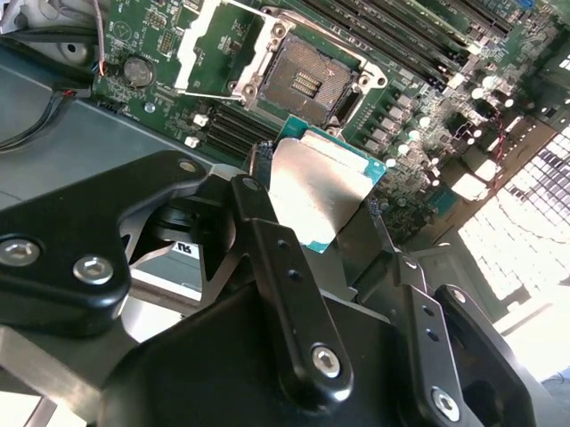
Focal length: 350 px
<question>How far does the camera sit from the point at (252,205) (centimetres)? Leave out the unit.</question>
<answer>10.2</answer>
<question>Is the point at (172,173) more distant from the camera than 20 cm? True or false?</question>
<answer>false</answer>
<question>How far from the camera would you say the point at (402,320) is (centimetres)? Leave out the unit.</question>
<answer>9.1</answer>
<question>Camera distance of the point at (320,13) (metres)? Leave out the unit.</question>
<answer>0.232</answer>
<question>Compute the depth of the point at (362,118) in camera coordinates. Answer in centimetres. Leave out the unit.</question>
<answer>27.5</answer>
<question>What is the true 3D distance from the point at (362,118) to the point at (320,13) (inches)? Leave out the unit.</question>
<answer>3.2</answer>
